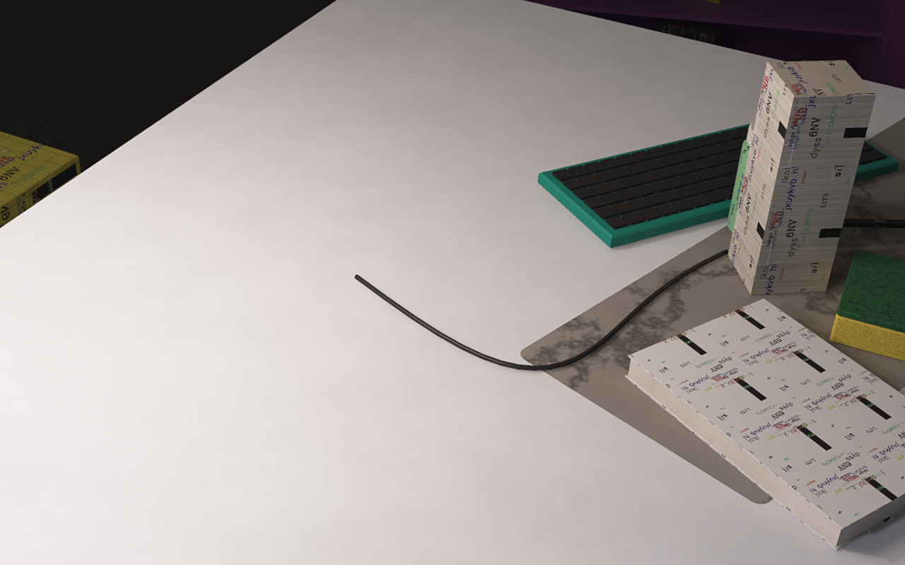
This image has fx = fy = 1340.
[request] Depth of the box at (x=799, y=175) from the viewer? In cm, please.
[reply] 112.4 cm.
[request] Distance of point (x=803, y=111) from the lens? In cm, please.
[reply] 108.8 cm.
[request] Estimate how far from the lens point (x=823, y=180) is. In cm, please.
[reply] 113.0 cm.
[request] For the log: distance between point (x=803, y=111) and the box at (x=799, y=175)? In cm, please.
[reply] 6.1 cm.
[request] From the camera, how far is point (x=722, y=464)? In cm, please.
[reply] 100.6 cm.
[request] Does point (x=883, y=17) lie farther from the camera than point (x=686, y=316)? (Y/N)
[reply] Y.
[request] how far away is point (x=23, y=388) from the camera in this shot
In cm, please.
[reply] 103.8 cm.
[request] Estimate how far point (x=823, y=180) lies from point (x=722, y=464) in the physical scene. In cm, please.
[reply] 27.8 cm.
